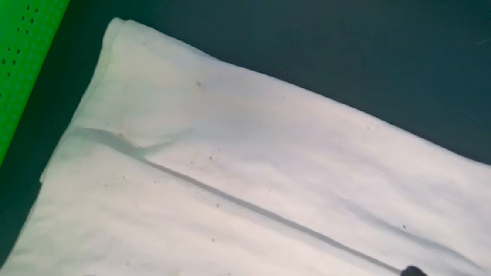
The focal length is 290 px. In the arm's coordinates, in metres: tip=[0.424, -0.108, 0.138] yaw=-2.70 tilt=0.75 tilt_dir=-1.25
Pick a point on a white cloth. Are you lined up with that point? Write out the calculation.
White cloth: at (247, 207)
Spot straight below the gripper: (219, 230)
Error right in the image ≈ 0.020 m
Error up in the image ≈ 0.014 m
Image right, in the arm's axes = (cos(yaw), sin(yaw)) = (cos(-2.70), sin(-2.70)) = (-0.904, -0.427)
Image up, in the arm's axes = (-sin(yaw), cos(yaw)) = (0.427, -0.904)
Move = error right × image right + error up × image up = 0.020 × (-0.904, -0.427) + 0.014 × (0.427, -0.904) = (-0.012, -0.021) m
New position = tip + move = (0.424, -0.108) + (-0.012, -0.021) = (0.412, -0.129) m
Distance to move = √((-0.012)² + (-0.021)²) = 0.024 m
Lined up (within 0.02 m)? 0.024 ≥ 0.02, so no
